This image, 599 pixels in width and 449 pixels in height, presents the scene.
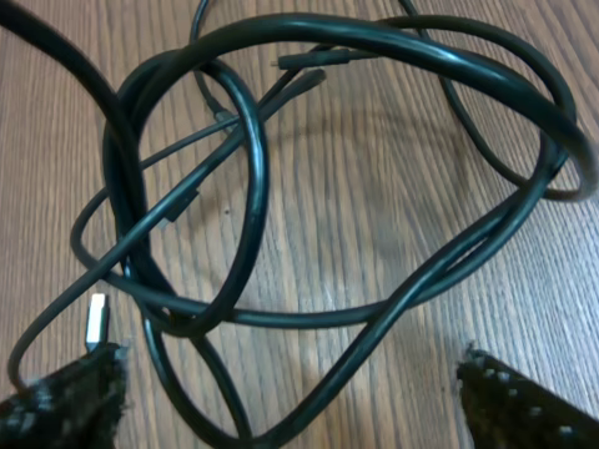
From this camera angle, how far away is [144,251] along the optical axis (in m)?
0.113

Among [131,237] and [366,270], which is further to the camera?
[366,270]

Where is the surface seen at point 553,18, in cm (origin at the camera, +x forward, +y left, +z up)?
(23.1, -14.6, 11.9)

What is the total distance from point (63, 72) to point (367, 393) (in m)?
0.304

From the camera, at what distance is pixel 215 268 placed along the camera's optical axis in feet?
0.767

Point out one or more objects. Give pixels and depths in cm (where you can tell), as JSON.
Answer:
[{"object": "plug", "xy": [95, 321], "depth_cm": 23.5}, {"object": "cables", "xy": [273, 321]}]

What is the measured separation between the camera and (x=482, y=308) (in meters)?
0.200

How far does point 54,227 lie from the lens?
0.264 m

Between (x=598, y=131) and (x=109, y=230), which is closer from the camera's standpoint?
(x=598, y=131)

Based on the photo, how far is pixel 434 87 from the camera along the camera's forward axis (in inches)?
9.25

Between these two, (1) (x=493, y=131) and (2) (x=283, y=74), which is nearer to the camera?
(1) (x=493, y=131)

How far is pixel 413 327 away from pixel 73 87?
0.284 meters

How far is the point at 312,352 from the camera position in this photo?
0.211 meters

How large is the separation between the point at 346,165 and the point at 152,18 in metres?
0.188

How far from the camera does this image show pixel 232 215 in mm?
240

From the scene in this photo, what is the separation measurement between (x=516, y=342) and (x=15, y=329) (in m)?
0.286

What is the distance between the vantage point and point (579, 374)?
0.184 meters

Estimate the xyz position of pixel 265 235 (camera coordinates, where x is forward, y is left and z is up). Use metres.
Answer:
(0.233, 0.020, -0.006)
